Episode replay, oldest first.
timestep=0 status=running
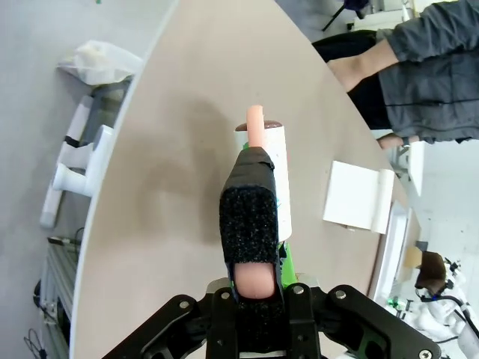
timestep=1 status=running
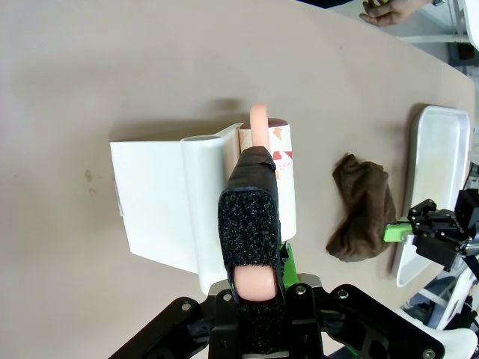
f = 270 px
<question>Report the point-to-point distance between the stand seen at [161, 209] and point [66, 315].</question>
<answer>Approximately 6.7 inches</answer>
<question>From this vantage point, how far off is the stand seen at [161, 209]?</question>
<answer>Approximately 7.7 inches</answer>
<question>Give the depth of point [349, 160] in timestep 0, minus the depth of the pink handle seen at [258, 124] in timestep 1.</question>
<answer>13.4 inches</answer>
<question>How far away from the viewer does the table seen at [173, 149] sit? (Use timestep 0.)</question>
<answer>Approximately 8.6 inches</answer>
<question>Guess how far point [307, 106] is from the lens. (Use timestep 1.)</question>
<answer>Approximately 11.2 inches</answer>
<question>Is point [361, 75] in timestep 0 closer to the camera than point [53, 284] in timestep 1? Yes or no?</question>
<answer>No</answer>
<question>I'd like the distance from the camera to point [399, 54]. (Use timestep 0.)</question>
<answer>Approximately 20.1 inches</answer>
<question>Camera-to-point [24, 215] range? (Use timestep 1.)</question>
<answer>Approximately 7.1 inches</answer>
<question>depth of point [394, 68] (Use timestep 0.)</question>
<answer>Approximately 22.2 inches</answer>
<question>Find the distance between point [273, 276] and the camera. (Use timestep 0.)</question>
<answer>Approximately 3.7 inches</answer>
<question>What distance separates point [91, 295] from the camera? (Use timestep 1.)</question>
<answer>Approximately 8.9 inches</answer>
